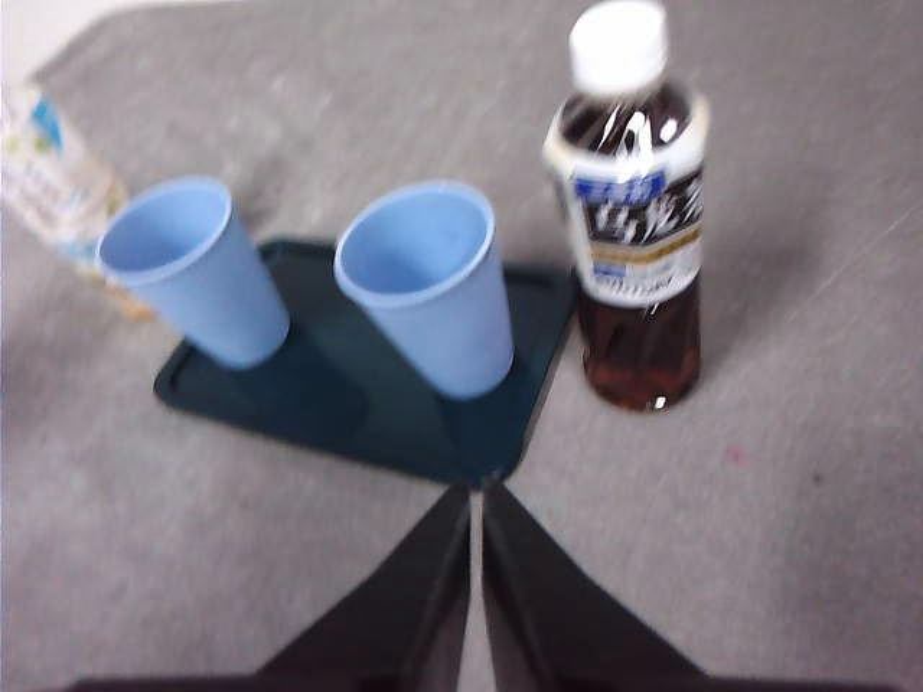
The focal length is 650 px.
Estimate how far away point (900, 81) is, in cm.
45.8
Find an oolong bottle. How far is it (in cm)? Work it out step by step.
Location: (633, 216)
Edges: (560, 202), (703, 208)
Apparent size = sqrt((703 - 560)**2 + (208 - 202)**2) = 143 px
Real size ~ 5.6 cm
Distance from the camera = focal length * real size / apparent size = 650 * 5.6 / 143 = 25.5 cm
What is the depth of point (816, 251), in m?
0.393
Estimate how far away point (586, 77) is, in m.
0.226
